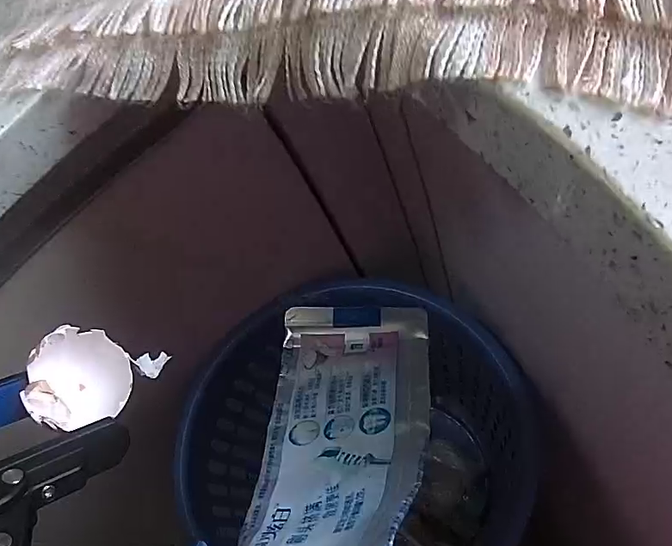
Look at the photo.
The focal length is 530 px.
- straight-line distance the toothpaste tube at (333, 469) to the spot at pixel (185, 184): 7.7 in
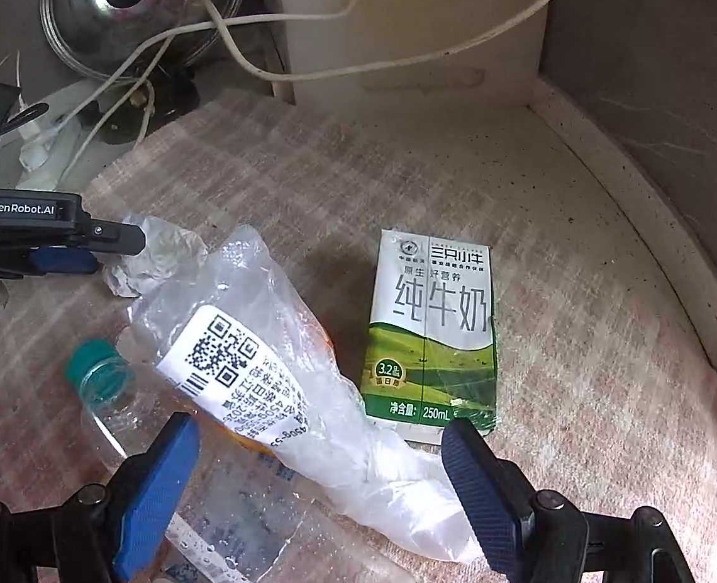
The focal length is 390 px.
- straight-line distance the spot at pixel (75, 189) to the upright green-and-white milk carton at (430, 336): 15.4 in
